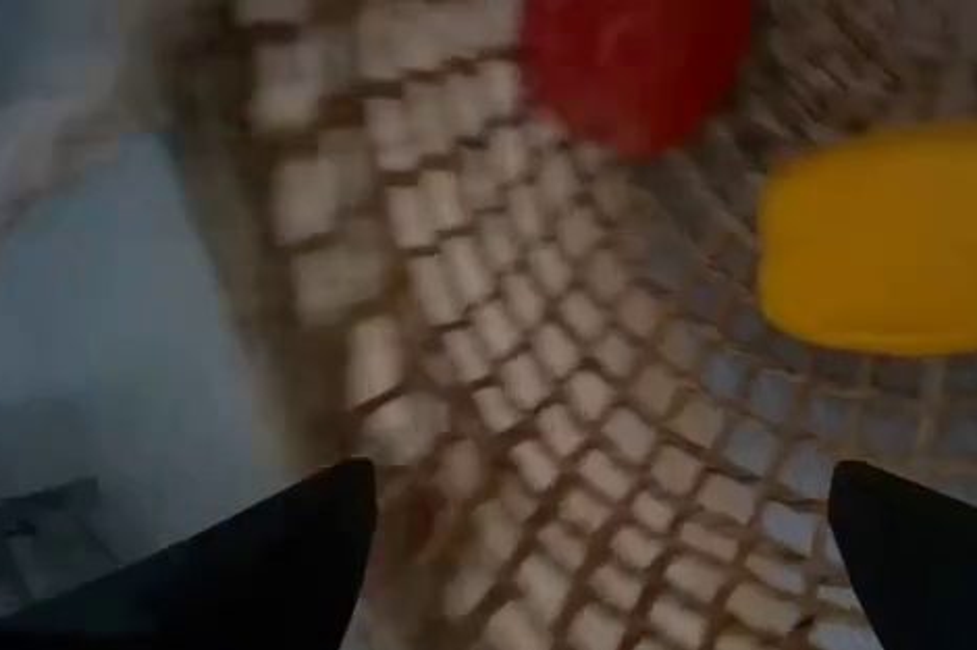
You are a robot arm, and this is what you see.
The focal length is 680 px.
[request] If the image gets a direction arrow showing which way the gripper must move to reach the yellow lemon, does it point right or left?
[reply] right
[request] Relative to the yellow lemon, which way, right or left in the camera view, is the gripper's sideways misalignment?
[reply] left
